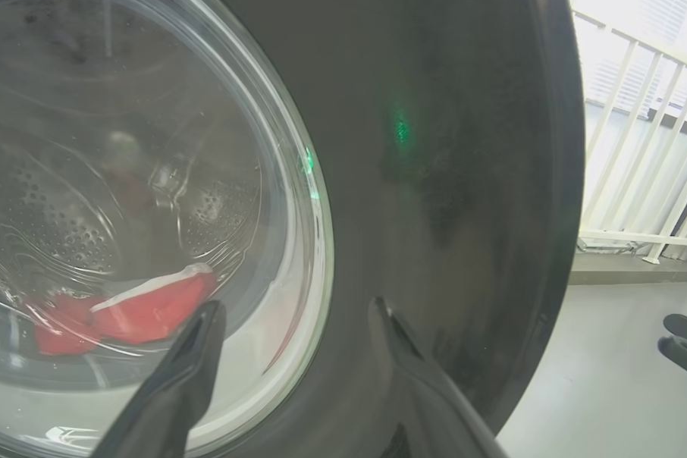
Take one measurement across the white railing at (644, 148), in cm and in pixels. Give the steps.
Actual size ≈ 77.0 cm
Opposite edges: (609, 239), (682, 52)
Size in pixels = √((682 - 609)² + (239 - 52)²) = 201 px
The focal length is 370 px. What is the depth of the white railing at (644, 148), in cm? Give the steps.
Distance from the camera = focal length · actual size / size in pixels = 370 · 77.0 / 201 = 141.7 cm
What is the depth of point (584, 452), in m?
0.720
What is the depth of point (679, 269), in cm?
141.4
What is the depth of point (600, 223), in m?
1.537
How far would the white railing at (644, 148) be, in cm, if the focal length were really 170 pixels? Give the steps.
Distance from the camera = focal length · actual size / size in pixels = 170 · 77.0 / 201 = 65.1 cm
